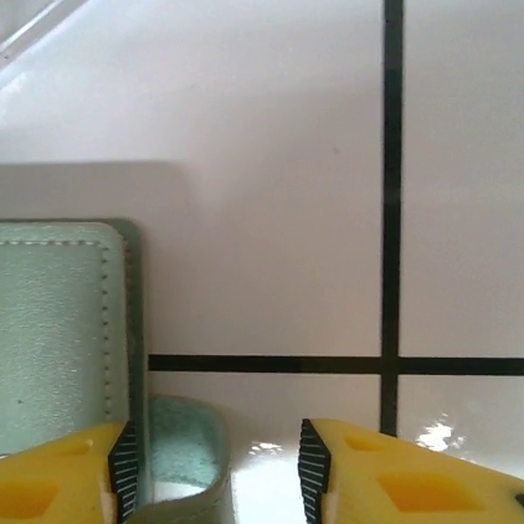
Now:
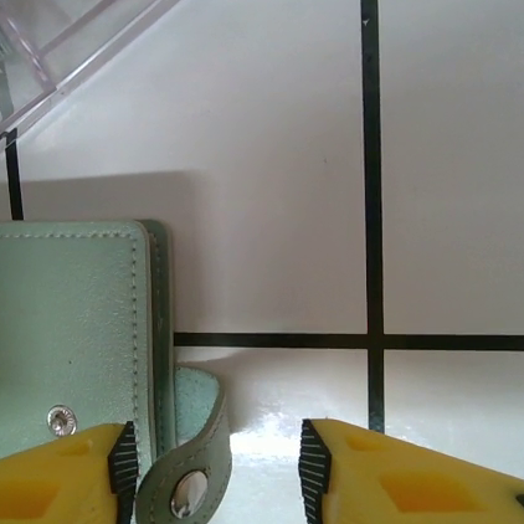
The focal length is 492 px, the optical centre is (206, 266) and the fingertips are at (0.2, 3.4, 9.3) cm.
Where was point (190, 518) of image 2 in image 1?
out of view
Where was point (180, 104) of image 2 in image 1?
[158, 77]
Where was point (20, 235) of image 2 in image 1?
out of view
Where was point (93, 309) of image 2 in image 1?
[50, 336]
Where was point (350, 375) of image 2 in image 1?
[359, 404]
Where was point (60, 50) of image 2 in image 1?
[1, 1]
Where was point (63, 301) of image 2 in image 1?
[9, 321]
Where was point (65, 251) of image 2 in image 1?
[12, 262]
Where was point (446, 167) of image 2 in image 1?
[480, 160]
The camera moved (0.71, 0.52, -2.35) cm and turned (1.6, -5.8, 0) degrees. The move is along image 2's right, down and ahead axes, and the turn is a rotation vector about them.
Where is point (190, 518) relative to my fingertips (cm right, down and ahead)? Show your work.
Match in image 1: out of view, so can't triangulate
Depth ≈ 10.1 cm
Right of the camera = (x − centre x) × depth ÷ focal length = (190 − 206) × 10.1 ÷ 492 = -0.3 cm
Down from the camera = (y − centre y) × depth ÷ focal length = (518 − 266) × 10.1 ÷ 492 = 5.2 cm
From the fingertips = (right, down, depth) − fingertips = (-0.3, 5.2, 10.1) − (0.2, 3.4, 9.3) = (-0.5, 1.8, 0.8) cm
Between the fingers? no
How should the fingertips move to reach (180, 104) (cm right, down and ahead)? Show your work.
Match in image 1: (158, 77)
Lens distortion: small
Corrected for the turn = (158, 77) rotated by (-1.6, 5.8, 0) degrees = (208, 93)
Parallax in x = 208 − 180 = 28 px
Pixels from centre = 208 − 206 = 2 px
Depth = (focal length × move right − pixels from centre × move ahead) ÷ parallax = (492 × 0.71 − 2 × (-2.35)) ÷ 28 = (349.32 − (-4.7)) ÷ 28 = 354.02 ÷ 28 = 12.6 cm
Right of the camera = (x − centre x) × depth ÷ focal length = (180 − 206) × 12.6 ÷ 492 = -0.7 cm
Down from the camera = (y − centre y) × depth ÷ focal length = (104 − 266) × 12.6 ÷ 492 = -4.1 cm
From the fingertips = (right, down, depth) − fingertips = (-0.7, -4.1, 12.6) − (0.2, 3.4, 9.3) = (-0.9, -7.5, 3.3) cm
Between the fingers? no
